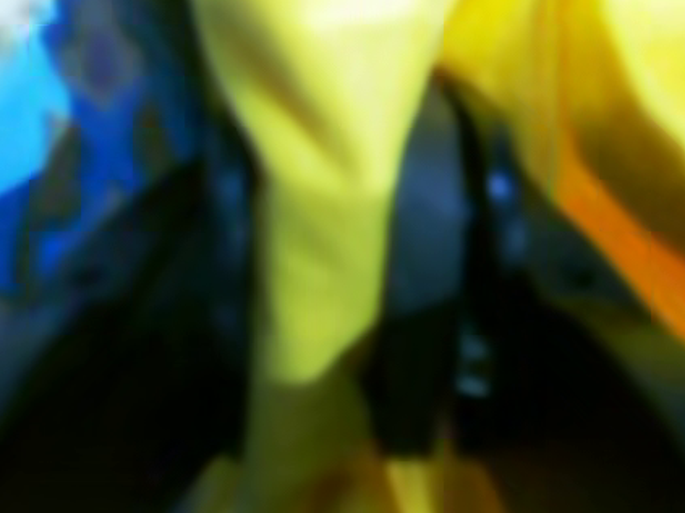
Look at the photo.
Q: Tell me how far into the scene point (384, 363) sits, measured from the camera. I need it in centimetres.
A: 9.9 centimetres
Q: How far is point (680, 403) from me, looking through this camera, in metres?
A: 0.071 metres
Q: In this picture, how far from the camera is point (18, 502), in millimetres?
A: 68 millimetres
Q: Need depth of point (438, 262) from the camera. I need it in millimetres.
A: 95 millimetres
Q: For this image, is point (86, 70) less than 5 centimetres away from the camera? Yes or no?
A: no
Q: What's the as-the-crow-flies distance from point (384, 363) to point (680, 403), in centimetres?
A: 3.6 centimetres
